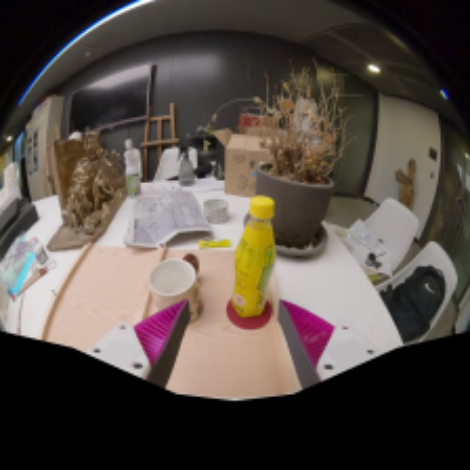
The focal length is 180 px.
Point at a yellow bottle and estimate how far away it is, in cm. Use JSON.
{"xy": [254, 254], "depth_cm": 24.3}
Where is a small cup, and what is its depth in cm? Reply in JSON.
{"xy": [173, 282], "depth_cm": 33.6}
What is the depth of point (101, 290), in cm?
33.5
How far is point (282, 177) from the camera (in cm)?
47.8
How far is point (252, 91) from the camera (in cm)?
185.7
